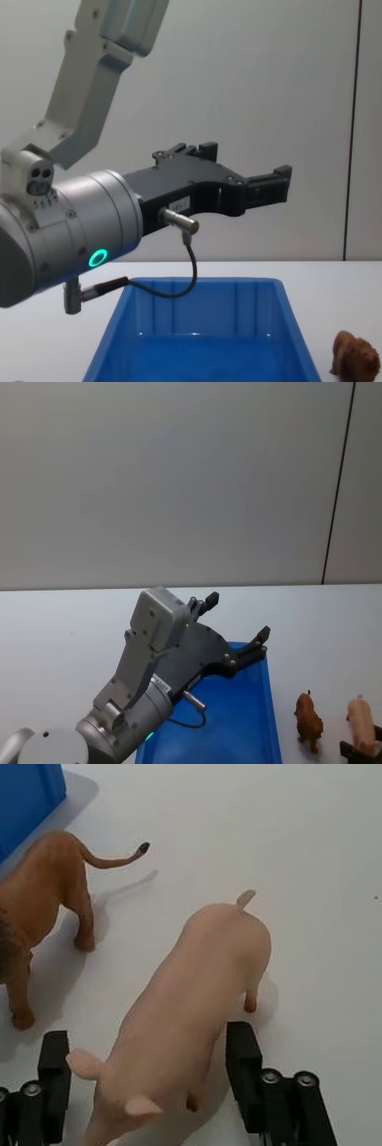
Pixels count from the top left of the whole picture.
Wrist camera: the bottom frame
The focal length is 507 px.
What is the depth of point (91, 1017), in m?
0.205
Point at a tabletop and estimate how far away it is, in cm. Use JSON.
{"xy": [367, 800], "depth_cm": 26.6}
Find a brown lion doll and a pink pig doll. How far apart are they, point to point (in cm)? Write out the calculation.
Brown lion doll: pixel (2, 917), depth ≈ 17.0 cm
Pink pig doll: pixel (187, 994), depth ≈ 15.7 cm
Difference in the image plane ≈ 6.5 cm
Depth difference = 17.0 − 15.7 = 1.3 cm
Straight-line distance = √(difference in the image plane² + depth difference²) = √(6.5² + 1.3²) = 6.6 cm
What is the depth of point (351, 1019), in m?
0.191
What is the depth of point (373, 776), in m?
0.277
